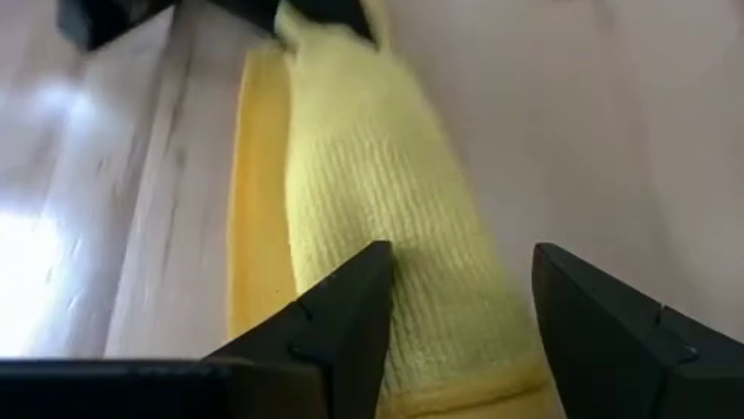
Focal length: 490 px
How far must the end effector move forward until its tips are level with the yellow towel @ (348,177)?
A: 0.4 in B: 0.6 in C: 1.0 in D: 0.2 in
=> C
What vertical correction in the tool frame aligns the tool tip with the yellow towel @ (348,177)?
=> up: 0.5 in
How far do the fingertips need to slide left or right to match up with the yellow towel @ (348,177)?
A: right: 1.2 in B: left: 1.2 in
=> B
